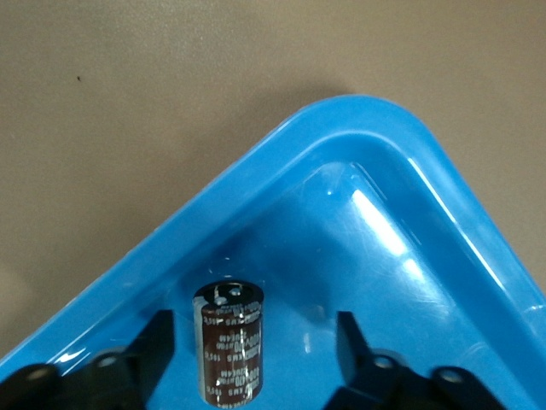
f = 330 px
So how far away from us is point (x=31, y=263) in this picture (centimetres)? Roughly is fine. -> The depth is 16 cm.
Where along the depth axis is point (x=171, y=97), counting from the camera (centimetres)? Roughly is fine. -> Roughly 14 cm from the viewpoint.
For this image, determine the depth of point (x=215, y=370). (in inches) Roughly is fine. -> 5 in, roughly.
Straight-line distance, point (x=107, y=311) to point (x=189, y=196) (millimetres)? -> Somewhere around 57 mm.
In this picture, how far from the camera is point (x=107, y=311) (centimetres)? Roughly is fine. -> 13 cm.
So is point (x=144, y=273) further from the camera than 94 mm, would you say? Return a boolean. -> true
